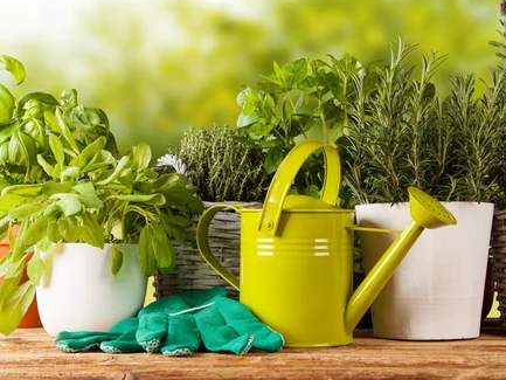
So how far away from us is the fabric glove at x=180, y=327 in this picture (m)? 1.23 metres
What's the range from the camera to the point at x=139, y=174 (m)? 1.30 metres
What distance is the white ceramic pot at x=430, y=273 from the camera at (m)? 1.28 metres
